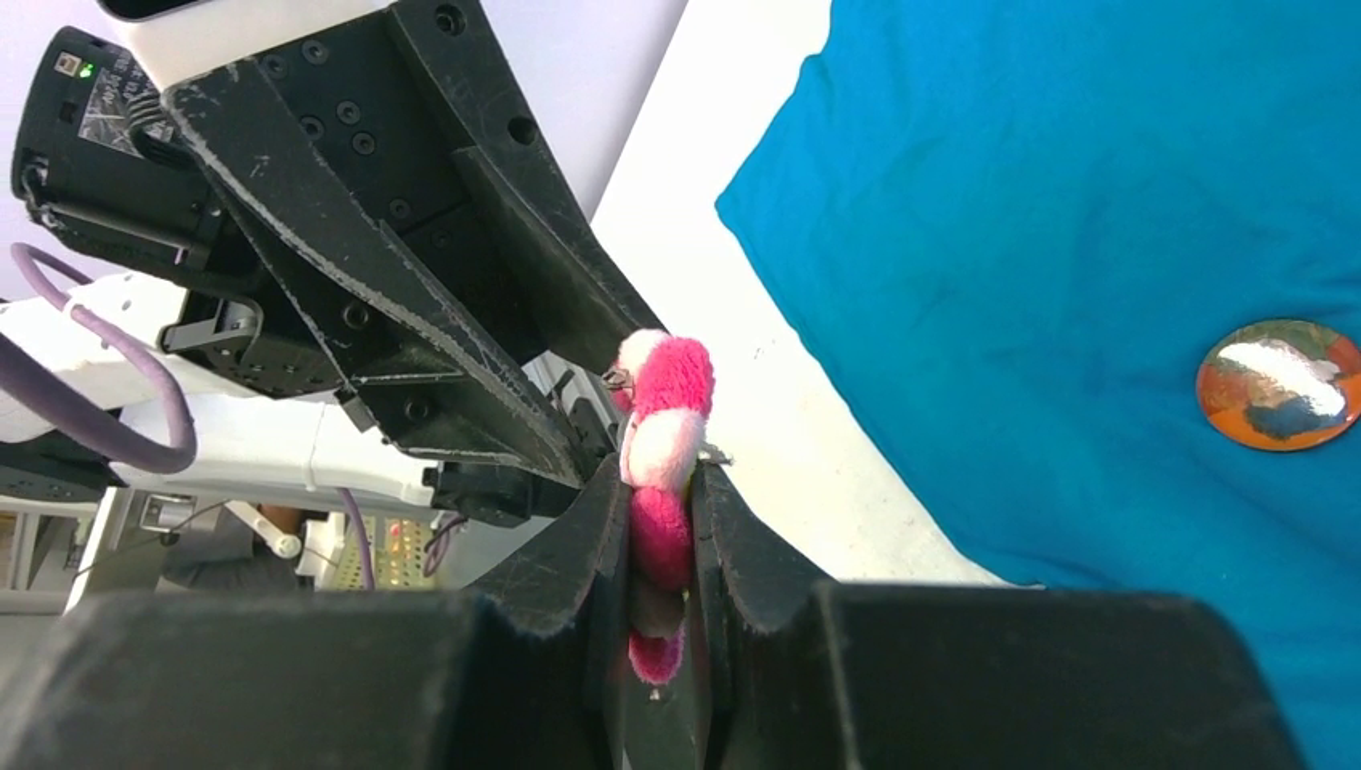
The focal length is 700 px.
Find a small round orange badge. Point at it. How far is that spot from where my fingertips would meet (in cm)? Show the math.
Where the fingertips would meet: at (661, 469), depth ≈ 14.9 cm
Small round orange badge: at (1278, 380), depth ≈ 22.5 cm
Forward = object depth - fingertip depth = 22.5 - 14.9 = 7.6 cm
Right of the fingertips ≈ 20.0 cm
Down from the fingertips ≈ -1.9 cm
Straight-line distance = √(forward² + right² + down²) = √(7.6² + 20.0² + (-1.9)²) = 21.5 cm
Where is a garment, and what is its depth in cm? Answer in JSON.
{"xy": [1042, 193], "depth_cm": 31.5}
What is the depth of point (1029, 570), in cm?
27.9
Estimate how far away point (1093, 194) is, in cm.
29.4
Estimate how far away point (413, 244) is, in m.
0.179
